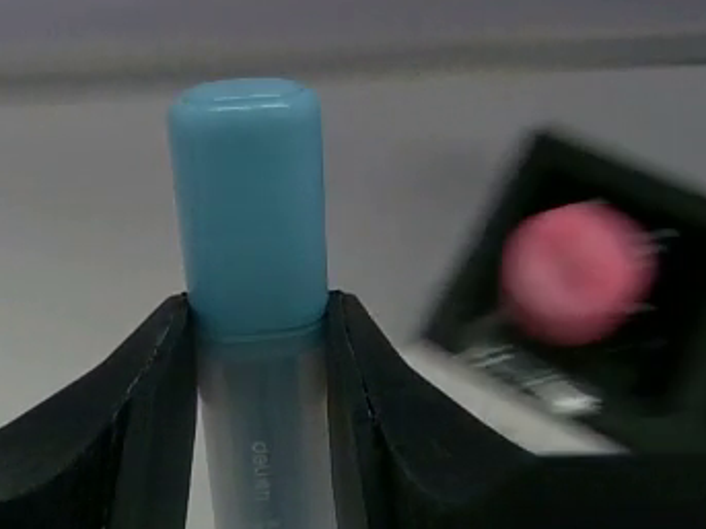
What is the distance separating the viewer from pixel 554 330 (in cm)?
28.0

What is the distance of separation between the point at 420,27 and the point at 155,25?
0.587ft

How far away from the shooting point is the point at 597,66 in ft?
1.62

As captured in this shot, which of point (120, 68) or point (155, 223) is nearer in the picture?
point (155, 223)

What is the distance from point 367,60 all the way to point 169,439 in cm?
42.2

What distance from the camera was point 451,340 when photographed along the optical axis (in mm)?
282

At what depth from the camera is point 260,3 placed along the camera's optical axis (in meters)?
0.52

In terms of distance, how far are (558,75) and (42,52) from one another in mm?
327

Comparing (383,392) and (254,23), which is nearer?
(383,392)

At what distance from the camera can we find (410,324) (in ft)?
1.39

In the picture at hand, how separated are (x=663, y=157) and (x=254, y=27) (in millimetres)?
266

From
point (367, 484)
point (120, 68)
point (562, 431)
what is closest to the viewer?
point (367, 484)

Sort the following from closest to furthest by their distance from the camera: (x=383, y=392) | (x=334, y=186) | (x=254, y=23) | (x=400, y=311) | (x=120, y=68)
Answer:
(x=383, y=392) < (x=400, y=311) < (x=334, y=186) < (x=120, y=68) < (x=254, y=23)

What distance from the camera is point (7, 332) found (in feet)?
1.39

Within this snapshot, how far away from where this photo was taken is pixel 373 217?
1.472ft

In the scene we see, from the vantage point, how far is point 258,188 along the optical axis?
124 mm

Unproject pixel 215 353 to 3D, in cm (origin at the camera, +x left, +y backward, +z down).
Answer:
(2.3, -13.6, 1.5)

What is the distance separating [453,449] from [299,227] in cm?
5.6

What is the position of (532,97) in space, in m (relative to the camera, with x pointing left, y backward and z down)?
(-0.105, -0.481, -0.098)

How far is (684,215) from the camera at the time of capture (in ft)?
1.01

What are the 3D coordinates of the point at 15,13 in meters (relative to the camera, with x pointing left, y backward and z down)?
(0.233, -0.536, -0.173)

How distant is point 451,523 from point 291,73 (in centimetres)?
47.0
